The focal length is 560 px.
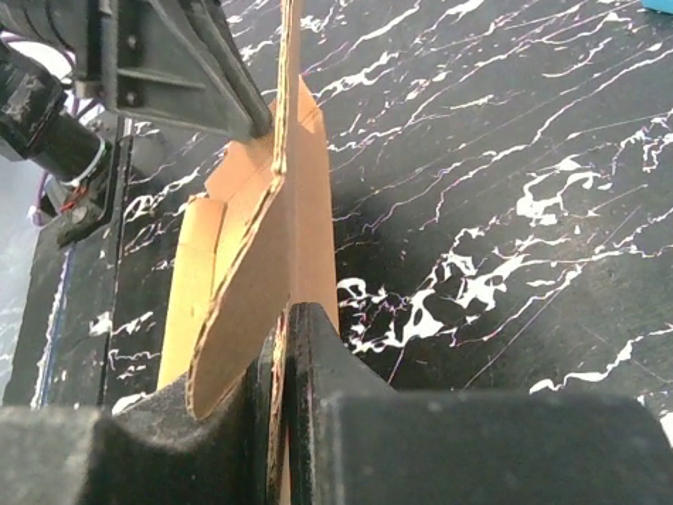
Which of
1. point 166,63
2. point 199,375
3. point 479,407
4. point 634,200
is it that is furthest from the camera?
point 166,63

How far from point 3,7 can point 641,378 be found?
39.1 cm

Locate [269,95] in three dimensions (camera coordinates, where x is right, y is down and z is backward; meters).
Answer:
(-0.059, -0.137, -0.486)

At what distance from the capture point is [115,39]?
0.933 ft

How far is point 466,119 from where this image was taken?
34.8cm

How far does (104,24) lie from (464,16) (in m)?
0.247

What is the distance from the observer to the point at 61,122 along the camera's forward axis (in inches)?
21.23

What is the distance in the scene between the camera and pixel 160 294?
1.382 ft

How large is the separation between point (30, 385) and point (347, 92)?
351mm

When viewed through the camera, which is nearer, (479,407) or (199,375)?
(479,407)

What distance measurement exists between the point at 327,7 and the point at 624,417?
1.747 ft

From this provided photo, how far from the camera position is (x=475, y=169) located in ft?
1.067

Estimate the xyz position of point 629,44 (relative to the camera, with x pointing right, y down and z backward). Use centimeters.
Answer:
(16.3, -11.6, -31.4)

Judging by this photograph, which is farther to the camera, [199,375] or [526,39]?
[526,39]

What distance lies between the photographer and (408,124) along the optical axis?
37.4 cm

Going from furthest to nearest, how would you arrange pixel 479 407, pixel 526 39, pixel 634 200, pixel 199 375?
pixel 526 39, pixel 634 200, pixel 199 375, pixel 479 407

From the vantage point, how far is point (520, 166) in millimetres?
310

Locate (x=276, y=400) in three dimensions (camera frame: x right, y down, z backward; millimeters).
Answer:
(-12, 29, -108)

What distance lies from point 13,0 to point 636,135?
0.354 meters

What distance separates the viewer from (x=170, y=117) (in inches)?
12.00

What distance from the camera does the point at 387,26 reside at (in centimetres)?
44.4

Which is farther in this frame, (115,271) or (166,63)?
(115,271)

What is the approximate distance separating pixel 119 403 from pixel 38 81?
1.038 ft
